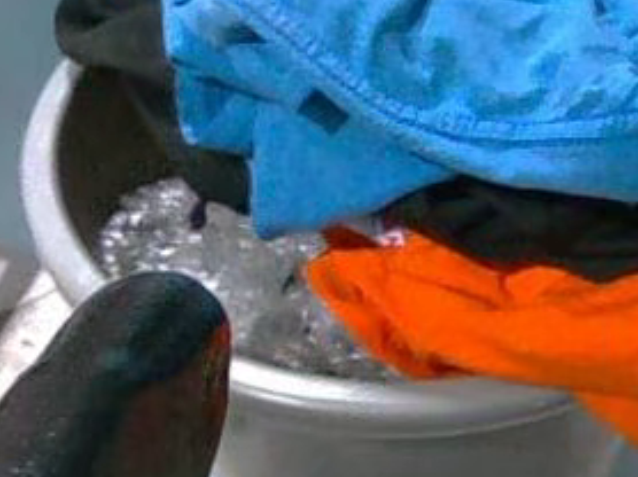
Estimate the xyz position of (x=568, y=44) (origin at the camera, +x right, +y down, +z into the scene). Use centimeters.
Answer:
(7.3, -5.7, 27.0)

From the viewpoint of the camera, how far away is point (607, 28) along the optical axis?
275 mm

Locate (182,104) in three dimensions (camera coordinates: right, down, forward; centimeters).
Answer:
(-4.7, -4.7, 34.6)

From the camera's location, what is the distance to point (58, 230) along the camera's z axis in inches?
15.35

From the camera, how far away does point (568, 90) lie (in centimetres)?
26.0

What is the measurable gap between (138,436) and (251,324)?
0.296 m

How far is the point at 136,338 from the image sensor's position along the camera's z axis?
3.38 inches

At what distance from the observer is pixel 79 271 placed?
37.4 centimetres

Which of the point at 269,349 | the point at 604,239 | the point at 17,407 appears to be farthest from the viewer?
the point at 269,349

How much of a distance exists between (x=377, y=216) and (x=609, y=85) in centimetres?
10.0

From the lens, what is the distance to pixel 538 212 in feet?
0.935

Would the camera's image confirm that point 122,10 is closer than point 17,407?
No

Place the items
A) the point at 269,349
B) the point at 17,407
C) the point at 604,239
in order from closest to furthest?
the point at 17,407, the point at 604,239, the point at 269,349

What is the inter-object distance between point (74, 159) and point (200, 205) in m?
0.066

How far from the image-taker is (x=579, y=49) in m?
0.268

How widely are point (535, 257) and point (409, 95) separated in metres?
0.065

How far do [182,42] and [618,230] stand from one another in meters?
0.157

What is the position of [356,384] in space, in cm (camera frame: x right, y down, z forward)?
(1.4, 5.1, 32.8)

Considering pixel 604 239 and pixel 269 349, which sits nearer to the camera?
pixel 604 239

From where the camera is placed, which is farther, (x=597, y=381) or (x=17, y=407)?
(x=597, y=381)

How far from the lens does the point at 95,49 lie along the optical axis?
40.0 centimetres

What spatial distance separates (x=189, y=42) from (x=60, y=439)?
0.268m

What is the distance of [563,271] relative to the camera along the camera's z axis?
29.2 centimetres
